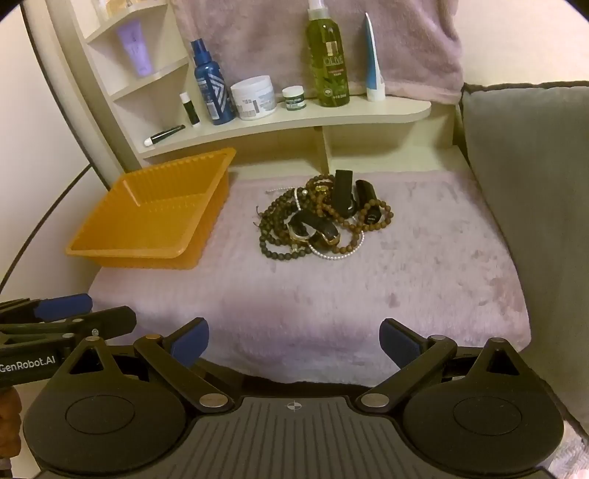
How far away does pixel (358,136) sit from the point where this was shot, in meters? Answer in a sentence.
Along the camera's viewing axis, pixel (358,136) is 0.401 m out.
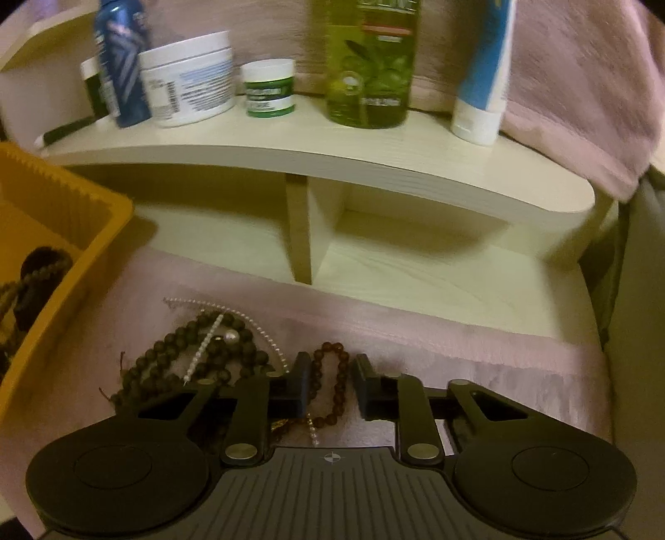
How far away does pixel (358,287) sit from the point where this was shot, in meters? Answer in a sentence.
Along the camera's viewing axis, pixel (358,287) is 0.178 m out.
